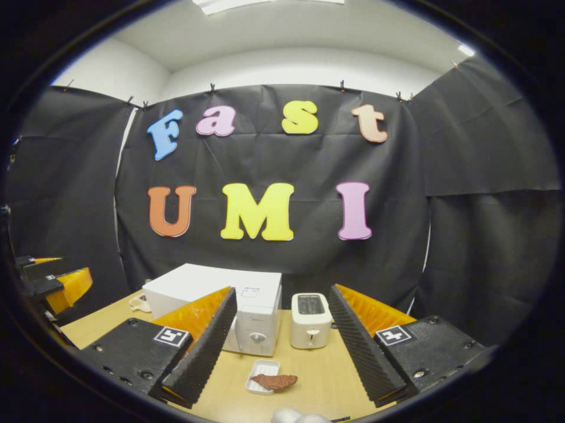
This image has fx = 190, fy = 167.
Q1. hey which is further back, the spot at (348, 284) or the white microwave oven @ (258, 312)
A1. the spot at (348, 284)

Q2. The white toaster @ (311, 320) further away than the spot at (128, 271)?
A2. no

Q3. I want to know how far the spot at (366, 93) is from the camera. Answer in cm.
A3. about 88.1 centimetres

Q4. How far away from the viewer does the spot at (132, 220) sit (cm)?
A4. about 88.0 centimetres

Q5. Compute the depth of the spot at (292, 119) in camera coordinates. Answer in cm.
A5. about 91.4 centimetres

